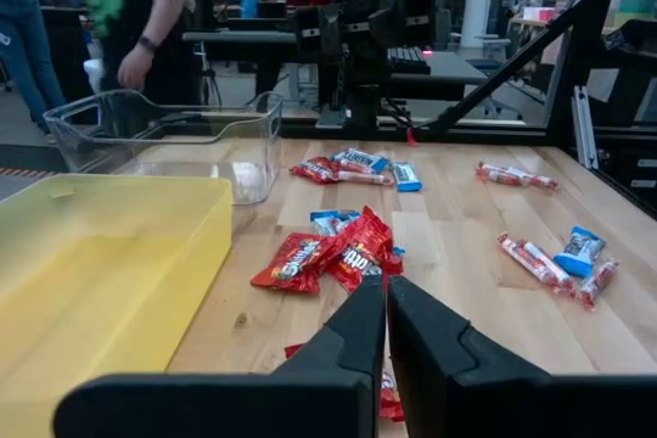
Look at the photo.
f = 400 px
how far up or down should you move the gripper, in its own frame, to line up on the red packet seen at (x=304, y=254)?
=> down by 9.6 cm
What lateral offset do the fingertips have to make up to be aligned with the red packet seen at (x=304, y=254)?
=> left by 5.2 cm
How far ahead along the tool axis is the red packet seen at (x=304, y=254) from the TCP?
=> 23.3 cm
